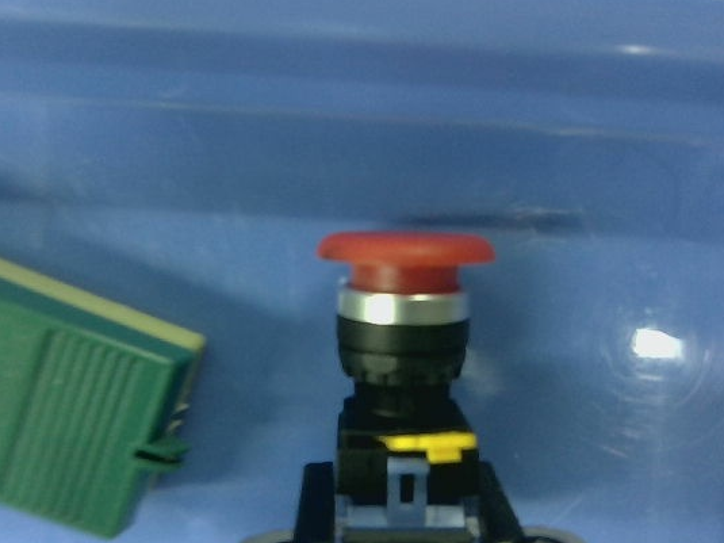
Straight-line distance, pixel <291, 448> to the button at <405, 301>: 6.1cm.
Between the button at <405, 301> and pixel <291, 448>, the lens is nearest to the button at <405, 301>.
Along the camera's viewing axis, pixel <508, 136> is 15.6cm out.
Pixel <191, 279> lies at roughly 15.6cm from the camera.
